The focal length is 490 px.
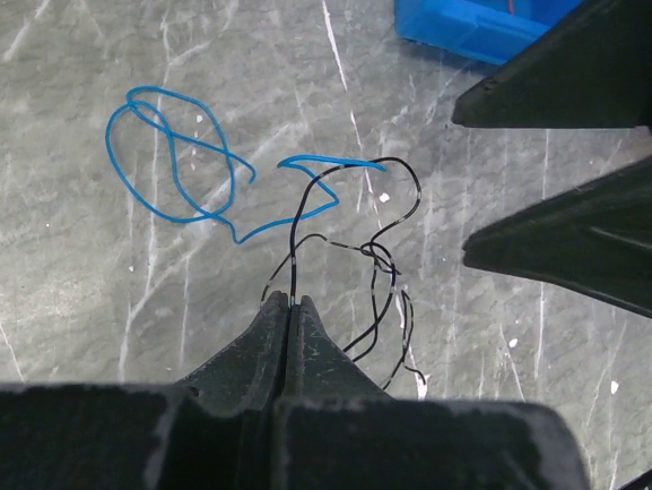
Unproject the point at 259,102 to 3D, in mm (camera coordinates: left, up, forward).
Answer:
(41, 88, 301)

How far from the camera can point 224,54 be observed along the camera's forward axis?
0.972ft

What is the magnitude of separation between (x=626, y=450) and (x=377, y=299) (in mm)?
248

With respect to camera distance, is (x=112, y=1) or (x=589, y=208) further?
(x=112, y=1)

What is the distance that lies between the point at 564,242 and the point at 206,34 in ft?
0.800

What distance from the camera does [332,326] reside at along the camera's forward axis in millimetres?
302

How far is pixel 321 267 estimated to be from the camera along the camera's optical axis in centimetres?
30.4

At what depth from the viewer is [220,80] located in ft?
0.963

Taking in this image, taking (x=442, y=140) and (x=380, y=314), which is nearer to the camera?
(x=380, y=314)

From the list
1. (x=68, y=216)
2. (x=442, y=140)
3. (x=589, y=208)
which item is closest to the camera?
(x=589, y=208)

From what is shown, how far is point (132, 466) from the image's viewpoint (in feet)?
0.101

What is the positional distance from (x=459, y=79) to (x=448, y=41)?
0.047 meters

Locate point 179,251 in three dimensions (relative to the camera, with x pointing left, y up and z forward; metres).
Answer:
(0.083, -0.004, 0.272)

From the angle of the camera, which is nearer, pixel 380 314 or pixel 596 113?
pixel 596 113

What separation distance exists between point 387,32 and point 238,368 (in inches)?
12.42

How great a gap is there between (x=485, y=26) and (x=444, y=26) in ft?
0.087

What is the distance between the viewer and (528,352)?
1.176ft

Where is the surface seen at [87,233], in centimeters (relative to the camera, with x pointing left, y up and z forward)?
(12.6, 0.6, 25.4)

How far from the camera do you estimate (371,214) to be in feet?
1.056

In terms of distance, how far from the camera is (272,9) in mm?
313

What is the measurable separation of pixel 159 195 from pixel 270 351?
0.653 ft

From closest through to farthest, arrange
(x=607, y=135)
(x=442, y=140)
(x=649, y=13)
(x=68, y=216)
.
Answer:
(x=649, y=13) < (x=68, y=216) < (x=442, y=140) < (x=607, y=135)

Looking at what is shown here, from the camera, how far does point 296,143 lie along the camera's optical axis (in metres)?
0.307
